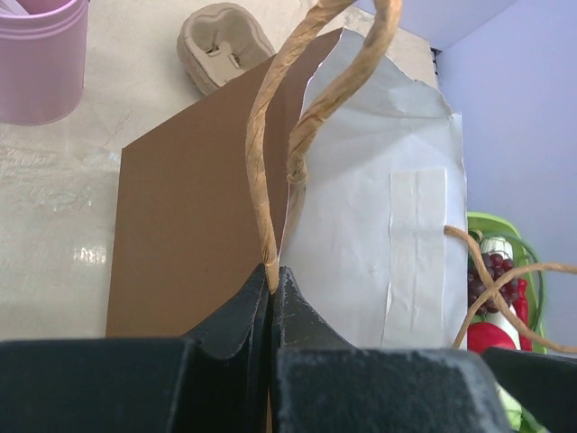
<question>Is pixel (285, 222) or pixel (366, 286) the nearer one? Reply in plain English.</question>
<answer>That's pixel (285, 222).</answer>
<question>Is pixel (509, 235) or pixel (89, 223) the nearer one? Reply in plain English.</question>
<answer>That's pixel (89, 223).</answer>
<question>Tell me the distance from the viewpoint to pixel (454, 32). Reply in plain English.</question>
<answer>Maybe 75.1 cm.</answer>
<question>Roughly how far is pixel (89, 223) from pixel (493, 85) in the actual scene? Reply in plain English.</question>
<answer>approx 76.1 cm</answer>
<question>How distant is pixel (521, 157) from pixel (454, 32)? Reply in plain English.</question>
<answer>My estimate is 31.3 cm.</answer>
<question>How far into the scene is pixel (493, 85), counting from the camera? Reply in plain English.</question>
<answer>Its depth is about 70.8 cm.</answer>
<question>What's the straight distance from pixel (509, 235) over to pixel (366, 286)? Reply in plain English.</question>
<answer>The distance is about 52.5 cm.</answer>
